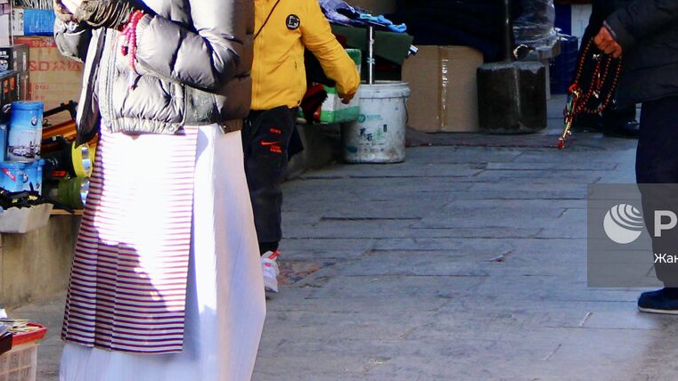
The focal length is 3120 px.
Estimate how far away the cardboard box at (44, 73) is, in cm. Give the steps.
Opposite edges: (48, 36), (48, 110)
Physical size ≈ 27.8 cm
Size in pixels = 110 - 36 = 74 px
Depth = focal length · physical size / size in pixels = 3120 · 27.8 / 74 = 1172.1 cm
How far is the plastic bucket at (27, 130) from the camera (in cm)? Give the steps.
Opposite edges: (27, 101), (22, 160)
Physical size ≈ 20.7 cm
Size in pixels = √((27 - 22)² + (160 - 101)²) = 59 px
Depth = focal length · physical size / size in pixels = 3120 · 20.7 / 59 = 1094.6 cm
